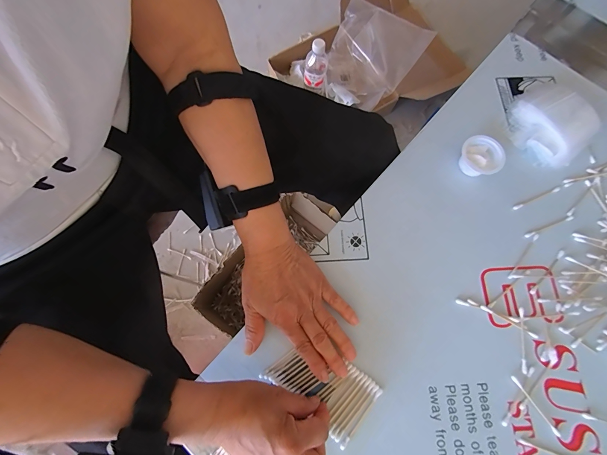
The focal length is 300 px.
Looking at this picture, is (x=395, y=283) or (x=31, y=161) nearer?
(x=31, y=161)

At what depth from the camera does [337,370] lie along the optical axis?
327 millimetres

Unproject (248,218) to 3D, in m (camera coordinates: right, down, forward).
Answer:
(-0.057, -0.010, 0.310)

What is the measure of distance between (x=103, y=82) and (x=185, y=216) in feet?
2.27

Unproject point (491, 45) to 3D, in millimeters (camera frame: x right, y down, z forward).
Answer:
(704, -680, 1116)

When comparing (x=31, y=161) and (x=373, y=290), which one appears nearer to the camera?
(x=31, y=161)

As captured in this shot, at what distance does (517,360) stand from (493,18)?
1.27 metres

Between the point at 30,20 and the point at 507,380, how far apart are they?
48.8cm

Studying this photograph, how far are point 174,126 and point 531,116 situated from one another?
45.6 centimetres

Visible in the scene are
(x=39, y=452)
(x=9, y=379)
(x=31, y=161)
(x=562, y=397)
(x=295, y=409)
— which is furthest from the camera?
(x=39, y=452)

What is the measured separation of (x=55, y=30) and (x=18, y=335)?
208mm

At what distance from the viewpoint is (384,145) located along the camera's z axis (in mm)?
407

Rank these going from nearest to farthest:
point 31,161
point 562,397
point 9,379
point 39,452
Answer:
point 31,161 → point 9,379 → point 562,397 → point 39,452

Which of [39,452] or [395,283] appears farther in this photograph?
[39,452]

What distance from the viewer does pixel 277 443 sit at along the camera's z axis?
248mm

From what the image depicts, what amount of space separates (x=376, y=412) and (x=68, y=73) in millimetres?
391

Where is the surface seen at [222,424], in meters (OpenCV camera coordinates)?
(-0.069, 0.168, 0.253)

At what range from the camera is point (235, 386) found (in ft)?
0.90

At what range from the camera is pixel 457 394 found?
0.33 m

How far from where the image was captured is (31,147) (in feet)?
0.55

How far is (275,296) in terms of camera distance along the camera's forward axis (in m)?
0.33

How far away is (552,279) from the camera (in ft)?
1.21

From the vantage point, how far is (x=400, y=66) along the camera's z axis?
0.86m
